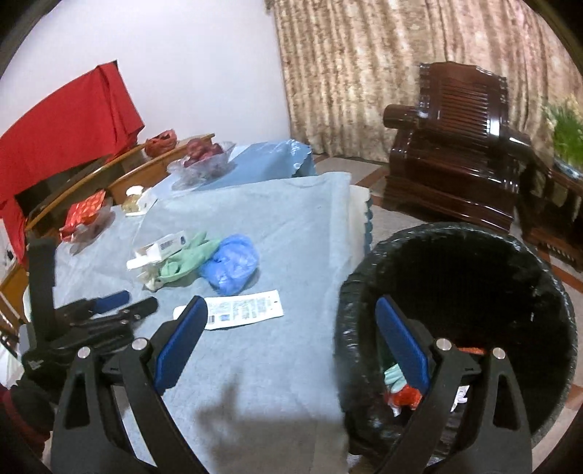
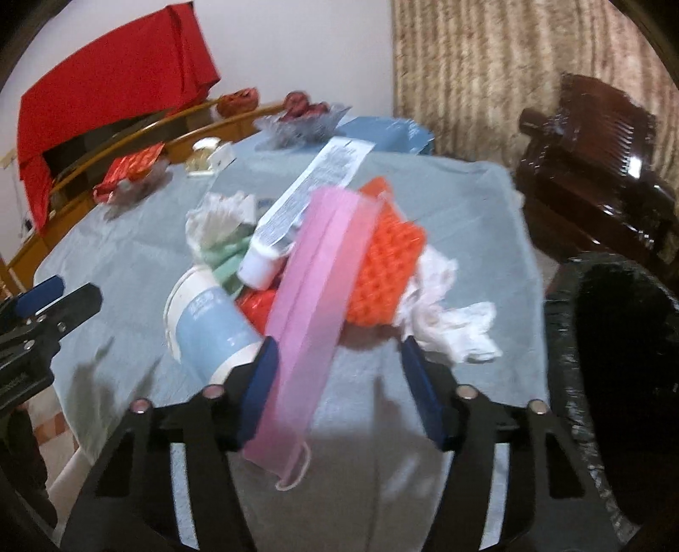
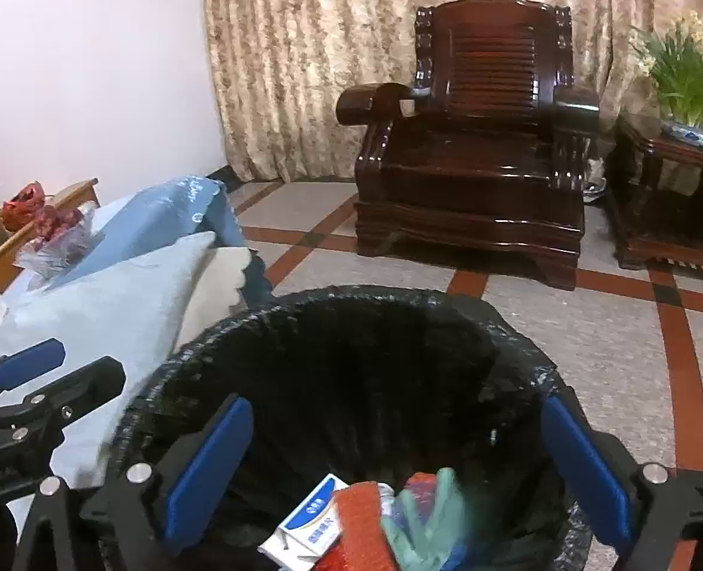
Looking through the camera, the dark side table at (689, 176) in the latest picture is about 113 cm away.
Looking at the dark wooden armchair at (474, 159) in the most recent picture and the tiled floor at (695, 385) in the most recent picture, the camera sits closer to the tiled floor.
